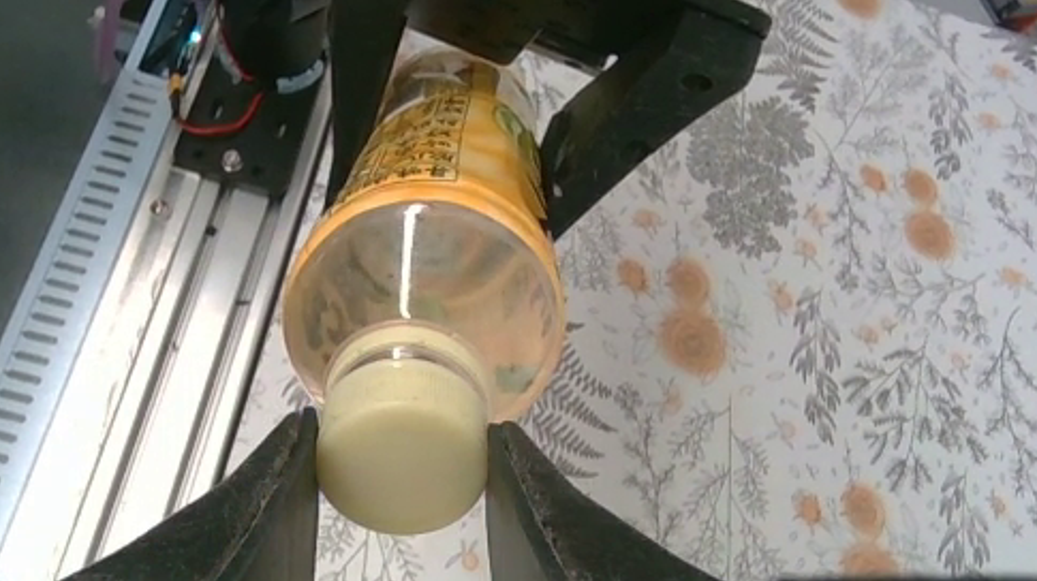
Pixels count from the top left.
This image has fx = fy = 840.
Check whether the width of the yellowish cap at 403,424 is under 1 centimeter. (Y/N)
N

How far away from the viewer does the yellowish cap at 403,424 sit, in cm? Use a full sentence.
The estimated depth of the yellowish cap at 403,424 from the camera is 13.3 centimeters.

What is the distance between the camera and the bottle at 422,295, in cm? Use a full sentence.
In this image, the depth of the bottle at 422,295 is roughly 16.5 centimeters.

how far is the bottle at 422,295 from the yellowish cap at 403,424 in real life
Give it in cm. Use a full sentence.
The straight-line distance between the yellowish cap at 403,424 and the bottle at 422,295 is 3.9 centimeters.

